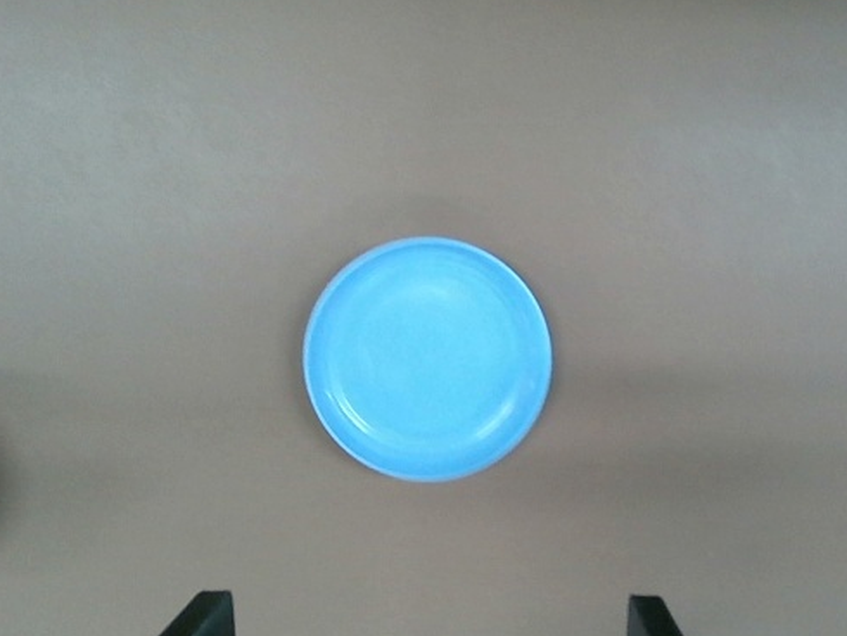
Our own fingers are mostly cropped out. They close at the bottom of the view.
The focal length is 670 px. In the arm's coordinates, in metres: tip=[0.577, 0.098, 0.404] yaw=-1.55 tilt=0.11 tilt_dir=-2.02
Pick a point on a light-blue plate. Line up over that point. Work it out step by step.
Light-blue plate: pixel (429, 360)
Going straight down, the gripper lands at: (415, 361)
Offset right in the image ≈ 0.012 m
Offset up in the image ≈ 0.001 m
Image right, in the arm's axes = (cos(yaw), sin(yaw)) = (cos(-1.55), sin(-1.55)) = (0.021, -1.000)
Image up, in the arm's axes = (-sin(yaw), cos(yaw)) = (1.000, 0.021)
Move = offset right · image right + offset up · image up = 0.012 · (0.021, -1.000) + 0.001 · (1.000, 0.021) = (0.001, -0.012) m
Goal = tip + move = (0.577, 0.098) + (0.001, -0.012) = (0.578, 0.086) m
Distance to move = √(0.001² + (-0.012)²) = 0.012 m
Already lined up (within 0.02 m)? 0.012 < 0.02, so yes
